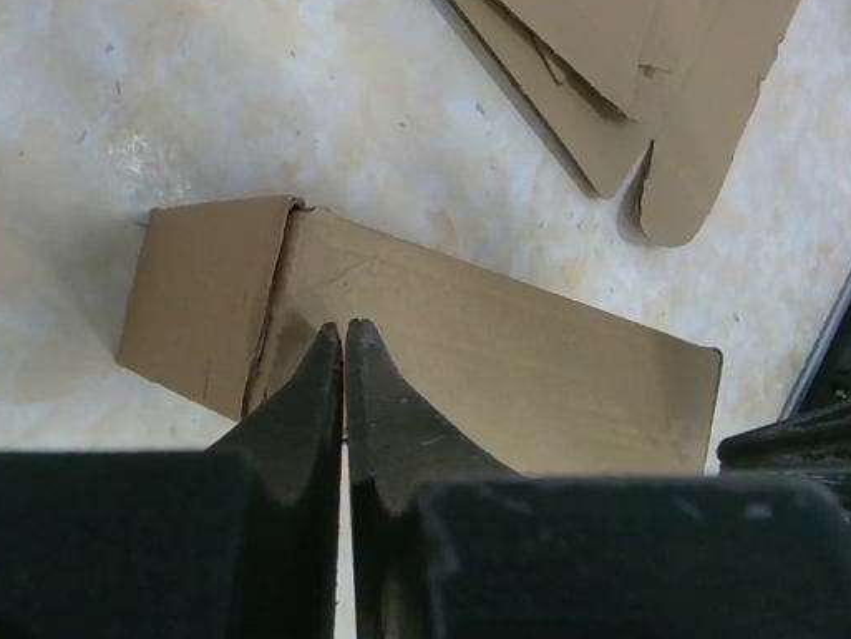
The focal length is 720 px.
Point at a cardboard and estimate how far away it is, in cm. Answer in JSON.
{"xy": [578, 392], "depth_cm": 20.7}
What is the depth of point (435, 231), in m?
0.299
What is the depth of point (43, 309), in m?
0.214
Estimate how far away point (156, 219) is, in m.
0.224
